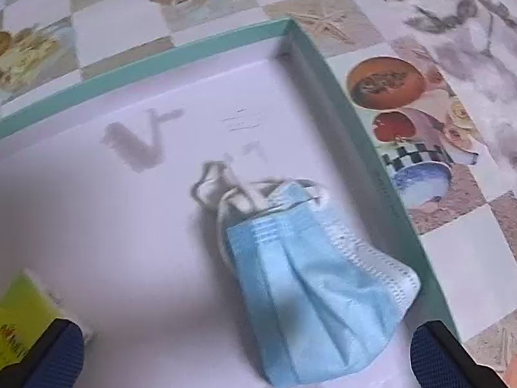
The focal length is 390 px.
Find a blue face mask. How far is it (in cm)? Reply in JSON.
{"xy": [327, 300], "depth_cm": 15.9}
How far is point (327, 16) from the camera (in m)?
0.24
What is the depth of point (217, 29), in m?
0.25
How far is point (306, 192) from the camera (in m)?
0.19
